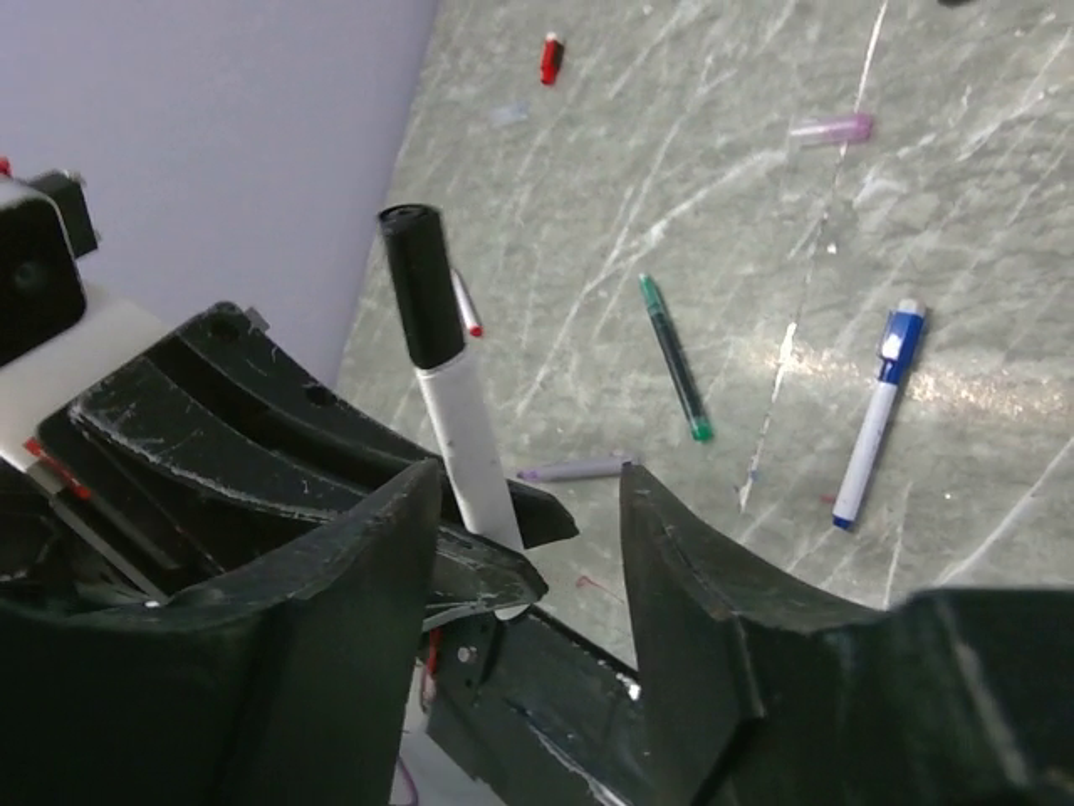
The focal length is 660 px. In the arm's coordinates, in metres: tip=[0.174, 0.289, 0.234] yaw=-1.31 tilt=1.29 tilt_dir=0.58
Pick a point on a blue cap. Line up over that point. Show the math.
Blue cap: pixel (901, 340)
Going straight down, the gripper lands at: (903, 535)
Offset right in the picture ≈ 0.015 m
Offset up in the picture ≈ 0.086 m
Picture right, in the arm's axes = (cos(yaw), sin(yaw)) = (cos(-1.31), sin(-1.31)) = (0.258, -0.966)
Picture up, in the arm's axes = (-sin(yaw), cos(yaw)) = (0.966, 0.258)
Move = offset right × picture right + offset up × picture up = 0.015 × (0.258, -0.966) + 0.086 × (0.966, 0.258) = (0.087, 0.008) m
New position = tip + move = (0.174, 0.289) + (0.087, 0.008) = (0.261, 0.297) m
Distance to move = √(0.087² + 0.008²) = 0.087 m
Lined up already (within 0.02 m)? 0.087 ≥ 0.02, so no
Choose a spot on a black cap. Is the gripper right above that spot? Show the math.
Black cap: pixel (415, 286)
Going straight down, the gripper lands at: (903, 535)
Offset right in the picture ≈ 0.012 m, after correcting for the viewing angle (in raw pixels, the point is left of the landing spot)
Offset up in the picture ≈ 0.032 m
Picture right, in the arm's axes = (cos(yaw), sin(yaw)) = (cos(-1.31), sin(-1.31)) = (0.258, -0.966)
Picture up, in the arm's axes = (-sin(yaw), cos(yaw)) = (0.966, 0.258)
Move = offset right × picture right + offset up × picture up = 0.012 × (0.258, -0.966) + 0.032 × (0.966, 0.258) = (0.034, -0.003) m
New position = tip + move = (0.174, 0.289) + (0.034, -0.003) = (0.208, 0.286) m
Distance to move = √(0.034² + (-0.003)²) = 0.034 m
Lined up (within 0.02 m)? 0.034 ≥ 0.02, so no
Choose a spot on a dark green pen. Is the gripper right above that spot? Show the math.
Dark green pen: pixel (675, 356)
Going straight down, the gripper lands at: (903, 535)
Offset right in the picture ≈ -0.111 m
Offset up in the picture ≈ 0.110 m
Picture right, in the arm's axes = (cos(yaw), sin(yaw)) = (cos(-1.31), sin(-1.31)) = (0.258, -0.966)
Picture up, in the arm's axes = (-sin(yaw), cos(yaw)) = (0.966, 0.258)
Move = offset right × picture right + offset up × picture up = -0.111 × (0.258, -0.966) + 0.110 × (0.966, 0.258) = (0.078, 0.136) m
New position = tip + move = (0.174, 0.289) + (0.078, 0.136) = (0.252, 0.425) m
Distance to move = √(0.078² + 0.136²) = 0.157 m
Lined up (within 0.02 m)? 0.157 ≥ 0.02, so no
